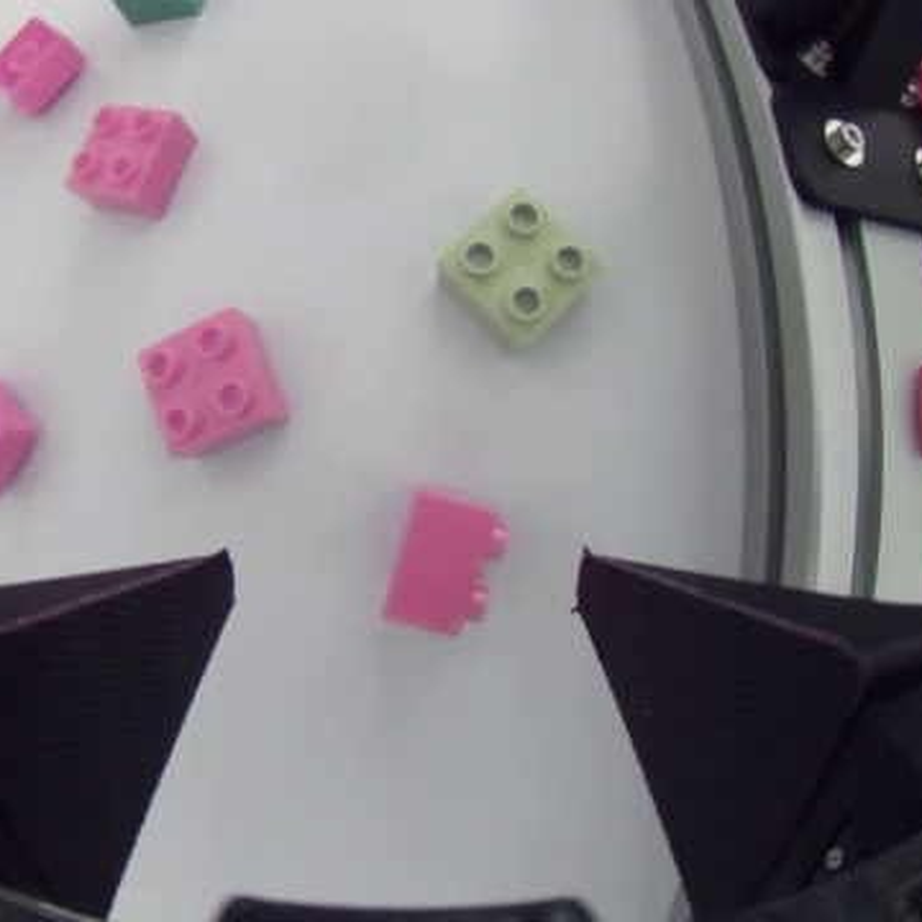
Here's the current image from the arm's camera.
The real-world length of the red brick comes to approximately 3 centimeters.
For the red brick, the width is 2 centimeters.
